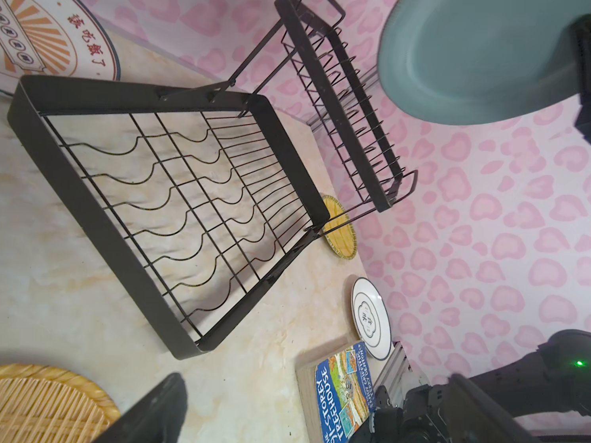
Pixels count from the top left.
> If this image were split down the middle into two tiles, which tile would hold the part of the dish rack at (174, 170), left or right?
left
> After a horizontal flip (left swapped with right), which half of the image would the part of the yellow woven-look plate at (23, 415) be in, left or right?
right
> After mirroring the image top-to-bottom, is the yellow woven-look plate at (23, 415) on the left or right side?
left
> If someone accidentally deleted half the image and the part of the dish rack at (174, 170) survived, which half went, left or right?
right
